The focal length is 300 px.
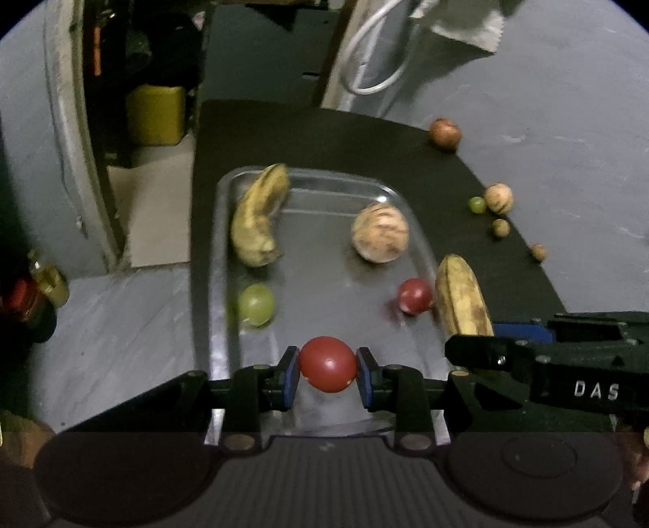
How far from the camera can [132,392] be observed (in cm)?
74.2

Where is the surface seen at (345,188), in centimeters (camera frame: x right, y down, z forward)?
(1.9, -10.3, 32.7)

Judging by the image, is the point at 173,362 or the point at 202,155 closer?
the point at 202,155

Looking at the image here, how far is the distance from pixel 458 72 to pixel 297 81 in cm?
69.4

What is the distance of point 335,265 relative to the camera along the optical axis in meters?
0.268

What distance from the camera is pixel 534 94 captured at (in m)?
0.340

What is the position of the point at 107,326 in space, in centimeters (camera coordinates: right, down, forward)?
(-76.5, 15.9, 82.7)

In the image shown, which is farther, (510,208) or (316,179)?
(510,208)

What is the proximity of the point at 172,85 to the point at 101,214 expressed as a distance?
2.867 feet

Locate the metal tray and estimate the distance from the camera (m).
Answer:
[221, 252], 0.221 m

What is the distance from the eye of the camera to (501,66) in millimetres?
378

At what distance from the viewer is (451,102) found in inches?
20.41

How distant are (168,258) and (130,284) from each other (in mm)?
187

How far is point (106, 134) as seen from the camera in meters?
1.052

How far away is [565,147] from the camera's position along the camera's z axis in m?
0.319

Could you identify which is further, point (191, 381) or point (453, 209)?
point (453, 209)

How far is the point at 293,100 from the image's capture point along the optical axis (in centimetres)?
102.4

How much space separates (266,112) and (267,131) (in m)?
0.066

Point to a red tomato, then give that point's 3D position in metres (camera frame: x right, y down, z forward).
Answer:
(327, 364), at (0.000, 0.040, 0.140)
